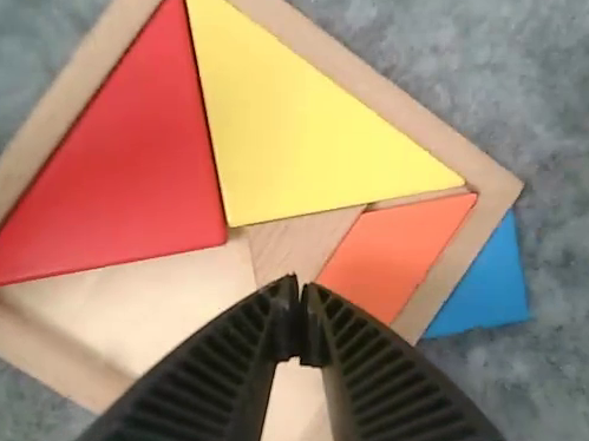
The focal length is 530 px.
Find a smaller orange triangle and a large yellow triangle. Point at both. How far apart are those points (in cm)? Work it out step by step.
Smaller orange triangle: at (397, 257), depth ≈ 15.2 cm
Large yellow triangle: at (298, 126), depth ≈ 14.8 cm
Offset across the image ≈ 4.6 cm
Depth offset = 15.2 - 14.8 = 0.4 cm
Distance = sqrt(offset across the image^2 + depth offset^2) = sqrt(4.6^2 + 0.4^2) = 4.6 cm
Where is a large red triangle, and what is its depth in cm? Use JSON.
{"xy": [120, 186], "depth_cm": 14.2}
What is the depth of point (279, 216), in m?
0.148
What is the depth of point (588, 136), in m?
0.167
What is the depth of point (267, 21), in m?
0.146
